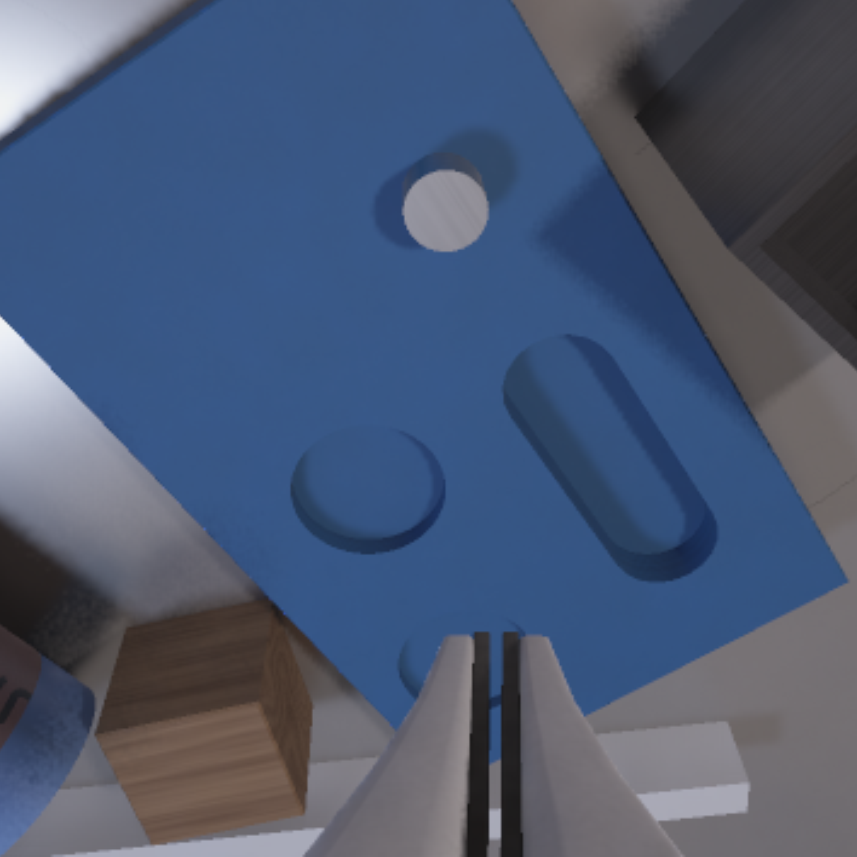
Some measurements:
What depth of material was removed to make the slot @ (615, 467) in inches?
approx. 0.4 inches

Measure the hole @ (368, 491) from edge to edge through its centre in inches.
approx. 1.2 inches

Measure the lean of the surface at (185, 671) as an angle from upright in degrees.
approx. 0°

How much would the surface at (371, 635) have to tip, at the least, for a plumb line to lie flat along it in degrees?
approx. 90°

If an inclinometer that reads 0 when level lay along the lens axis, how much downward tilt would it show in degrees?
approx. 60°

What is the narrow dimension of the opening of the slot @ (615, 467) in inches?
approx. 0.9 inches

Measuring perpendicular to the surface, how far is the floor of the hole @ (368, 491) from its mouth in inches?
approx. 0.2 inches

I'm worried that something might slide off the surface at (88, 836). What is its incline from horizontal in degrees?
approx. 90°

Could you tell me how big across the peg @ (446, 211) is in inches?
approx. 0.5 inches

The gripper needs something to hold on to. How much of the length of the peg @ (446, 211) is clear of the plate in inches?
approx. 0.4 inches

